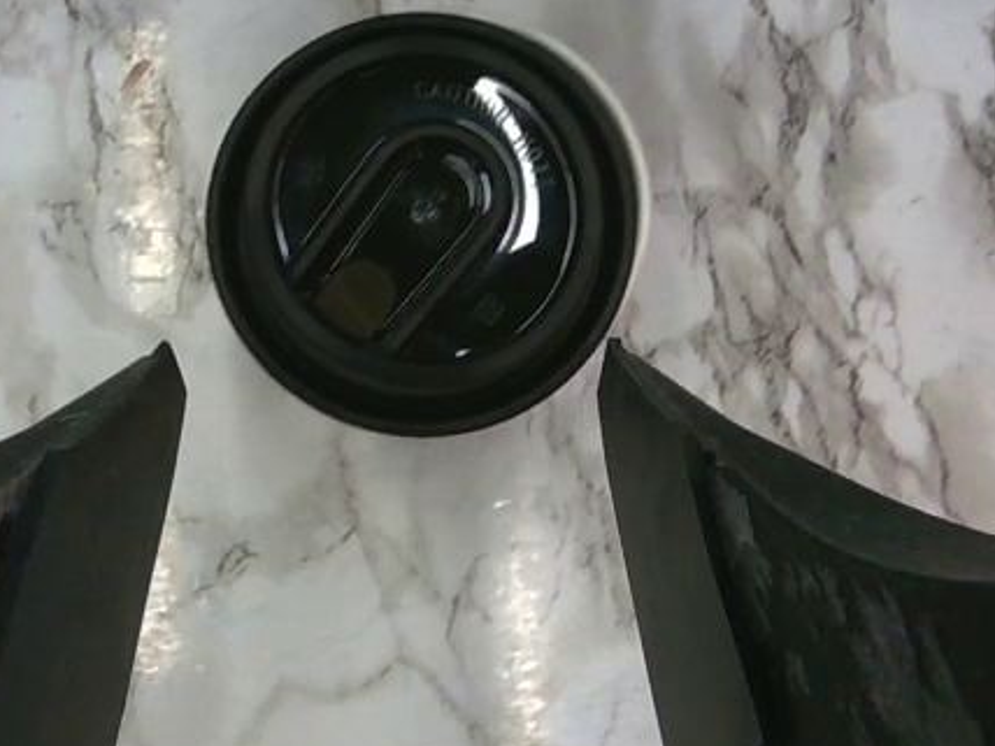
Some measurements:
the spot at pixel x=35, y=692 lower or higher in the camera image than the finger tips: lower
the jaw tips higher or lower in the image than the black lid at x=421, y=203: lower
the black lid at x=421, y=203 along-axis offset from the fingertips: 0.045 meters
